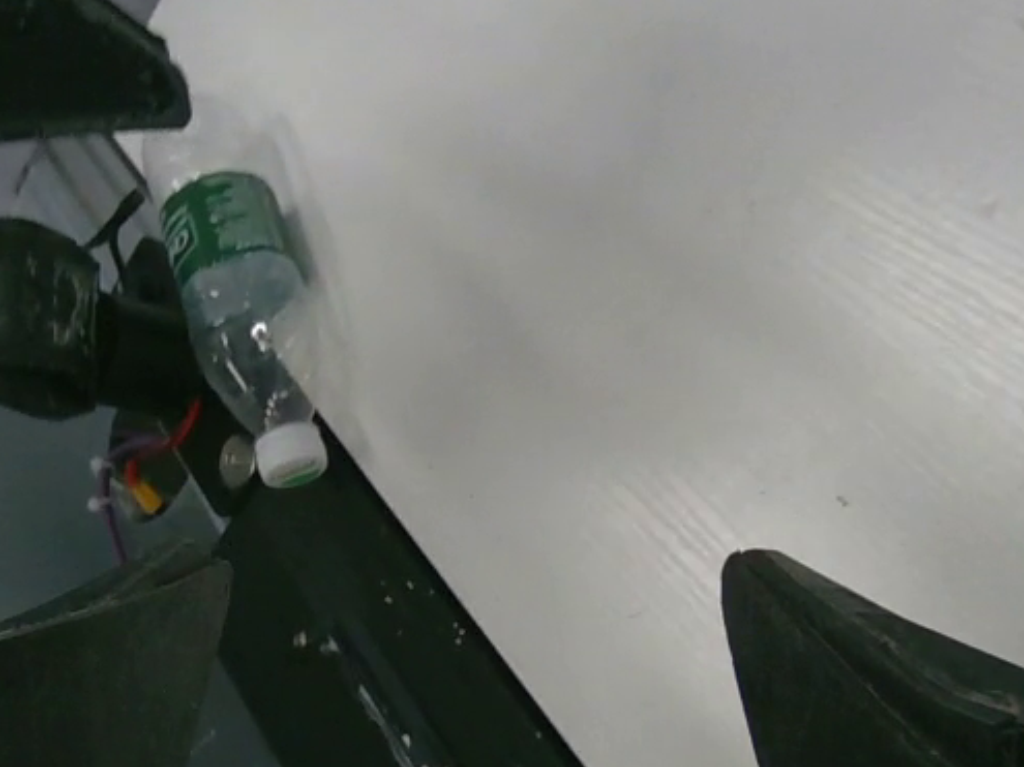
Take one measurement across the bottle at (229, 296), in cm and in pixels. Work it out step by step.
Physical size ≈ 6.1 cm
Edges: (184, 309), (302, 276)
Size in the image = √((302 - 184)² + (309 - 276)²) = 123 px
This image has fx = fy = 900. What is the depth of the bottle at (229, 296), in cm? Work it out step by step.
Depth = focal length × physical size / size in the image = 900 × 6.1 / 123 = 44.6 cm
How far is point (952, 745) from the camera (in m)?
0.078
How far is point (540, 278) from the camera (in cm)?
39.4
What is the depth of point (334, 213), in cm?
48.0
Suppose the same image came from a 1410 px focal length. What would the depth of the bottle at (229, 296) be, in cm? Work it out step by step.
Depth = focal length × physical size / size in the image = 1410 × 6.1 / 123 = 69.9 cm
